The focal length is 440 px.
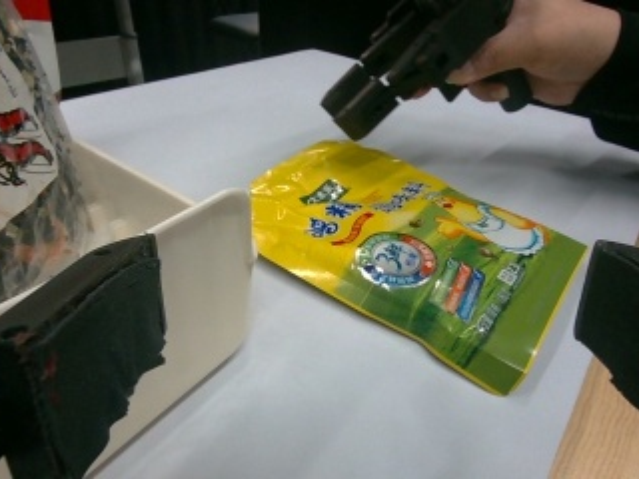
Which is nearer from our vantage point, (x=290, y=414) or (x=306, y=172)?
(x=290, y=414)

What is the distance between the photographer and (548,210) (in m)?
0.32

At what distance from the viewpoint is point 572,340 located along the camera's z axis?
0.714ft

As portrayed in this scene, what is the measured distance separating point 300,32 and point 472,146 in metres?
1.01

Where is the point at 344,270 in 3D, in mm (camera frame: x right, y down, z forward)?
(13, 16, 228)

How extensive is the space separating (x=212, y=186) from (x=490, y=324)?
0.21 metres

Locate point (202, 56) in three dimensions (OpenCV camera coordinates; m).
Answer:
(-0.589, -0.922, 2.194)

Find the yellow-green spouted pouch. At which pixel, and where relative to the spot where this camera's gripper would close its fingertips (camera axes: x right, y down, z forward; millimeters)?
[422, 262], offset (42, 4, 113)

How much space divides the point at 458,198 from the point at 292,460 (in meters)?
0.19

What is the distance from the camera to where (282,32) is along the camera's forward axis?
1321mm

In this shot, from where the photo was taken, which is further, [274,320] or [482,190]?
[482,190]

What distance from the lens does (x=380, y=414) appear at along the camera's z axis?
0.584ft

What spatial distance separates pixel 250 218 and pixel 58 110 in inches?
5.57

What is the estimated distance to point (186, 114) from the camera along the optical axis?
430 mm

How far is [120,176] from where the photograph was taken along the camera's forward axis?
0.750ft

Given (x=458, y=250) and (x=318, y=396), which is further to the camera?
(x=458, y=250)

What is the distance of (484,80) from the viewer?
30.6 centimetres

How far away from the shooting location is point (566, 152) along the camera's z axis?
40.8 centimetres
